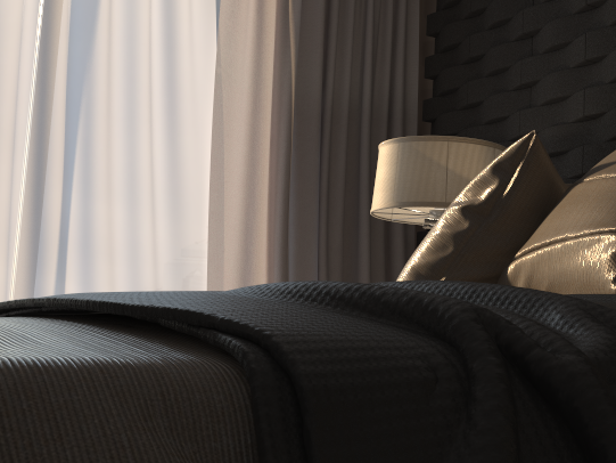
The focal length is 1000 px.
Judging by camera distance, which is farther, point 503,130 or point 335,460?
point 503,130

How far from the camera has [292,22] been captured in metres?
4.25

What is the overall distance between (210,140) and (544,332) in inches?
140

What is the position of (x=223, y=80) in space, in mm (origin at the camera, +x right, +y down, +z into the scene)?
(-336, -613, 4117)

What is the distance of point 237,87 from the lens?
13.6 ft

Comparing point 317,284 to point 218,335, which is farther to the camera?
point 317,284

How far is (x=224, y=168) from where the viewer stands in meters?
4.09

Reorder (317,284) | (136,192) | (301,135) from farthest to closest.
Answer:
(301,135), (136,192), (317,284)

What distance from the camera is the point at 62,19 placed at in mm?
3779

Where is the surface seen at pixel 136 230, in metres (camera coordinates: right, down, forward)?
(-0.65, 0.00, 3.91)

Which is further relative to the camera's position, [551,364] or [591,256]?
[591,256]

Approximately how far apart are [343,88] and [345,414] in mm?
3935

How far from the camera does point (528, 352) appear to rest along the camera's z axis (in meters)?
0.60

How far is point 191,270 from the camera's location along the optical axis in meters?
4.02

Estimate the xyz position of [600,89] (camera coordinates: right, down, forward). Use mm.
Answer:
(987, -479, 3289)

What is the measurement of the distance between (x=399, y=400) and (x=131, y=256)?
3.43 meters

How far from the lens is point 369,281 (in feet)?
13.9

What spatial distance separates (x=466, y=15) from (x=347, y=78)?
589mm

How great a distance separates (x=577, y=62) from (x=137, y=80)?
5.50ft

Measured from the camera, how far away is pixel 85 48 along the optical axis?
3880 mm

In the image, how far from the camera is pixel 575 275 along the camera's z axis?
1581mm

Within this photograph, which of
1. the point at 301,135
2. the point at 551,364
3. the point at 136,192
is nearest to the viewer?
the point at 551,364

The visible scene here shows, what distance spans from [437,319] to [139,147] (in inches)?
134
